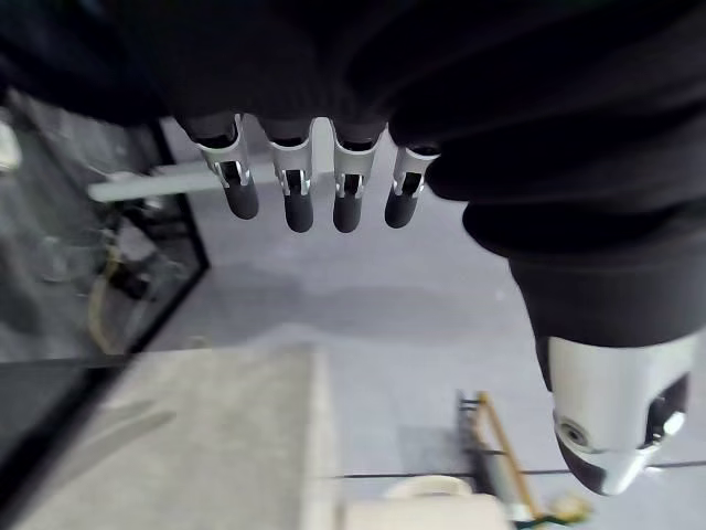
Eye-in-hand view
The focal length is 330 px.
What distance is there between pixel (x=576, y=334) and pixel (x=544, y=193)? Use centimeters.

7.9 centimeters

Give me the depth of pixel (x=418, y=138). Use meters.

0.073 meters

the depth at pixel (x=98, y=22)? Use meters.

0.091 meters

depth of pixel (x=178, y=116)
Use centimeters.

7.6 centimeters

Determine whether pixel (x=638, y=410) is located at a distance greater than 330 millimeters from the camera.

no

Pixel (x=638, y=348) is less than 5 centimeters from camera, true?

no

